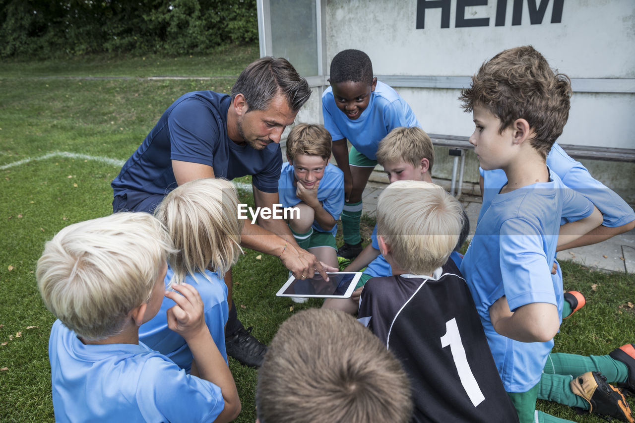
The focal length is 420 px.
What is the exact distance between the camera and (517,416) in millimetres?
1549

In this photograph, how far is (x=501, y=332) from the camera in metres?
1.53

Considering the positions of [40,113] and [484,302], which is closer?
[484,302]

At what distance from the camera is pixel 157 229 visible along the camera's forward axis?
4.74 ft

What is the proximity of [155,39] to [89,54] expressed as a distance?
3.53 metres

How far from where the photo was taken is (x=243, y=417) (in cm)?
225

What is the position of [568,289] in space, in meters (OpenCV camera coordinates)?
(1.91, 0.59, 3.22)

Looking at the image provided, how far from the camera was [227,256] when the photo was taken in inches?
71.7

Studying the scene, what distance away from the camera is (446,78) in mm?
5082

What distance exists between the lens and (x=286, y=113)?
2.43 meters

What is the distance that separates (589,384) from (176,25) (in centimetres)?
2322

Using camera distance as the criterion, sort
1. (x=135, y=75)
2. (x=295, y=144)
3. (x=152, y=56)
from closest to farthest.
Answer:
1. (x=295, y=144)
2. (x=135, y=75)
3. (x=152, y=56)

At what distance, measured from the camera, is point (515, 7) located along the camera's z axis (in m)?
4.56

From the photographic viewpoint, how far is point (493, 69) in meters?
1.70

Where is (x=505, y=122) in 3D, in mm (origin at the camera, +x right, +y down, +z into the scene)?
(725, -345, 1640)

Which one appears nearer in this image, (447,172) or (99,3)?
(447,172)

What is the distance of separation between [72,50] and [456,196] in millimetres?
24160

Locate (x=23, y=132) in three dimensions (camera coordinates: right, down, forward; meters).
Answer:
(-5.96, -1.60, 8.59)

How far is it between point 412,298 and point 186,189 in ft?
3.35

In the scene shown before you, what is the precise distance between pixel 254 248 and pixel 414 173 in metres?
1.21

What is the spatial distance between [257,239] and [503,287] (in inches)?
52.9

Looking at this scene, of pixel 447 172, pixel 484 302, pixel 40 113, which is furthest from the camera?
pixel 40 113

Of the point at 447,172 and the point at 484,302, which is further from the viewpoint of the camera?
the point at 447,172
